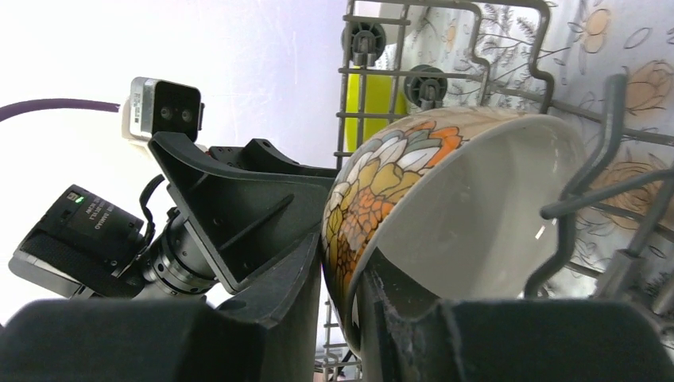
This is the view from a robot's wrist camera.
bowl (x, y): (469, 207)
closer: the point at (455, 289) or the point at (490, 104): The point at (455, 289).
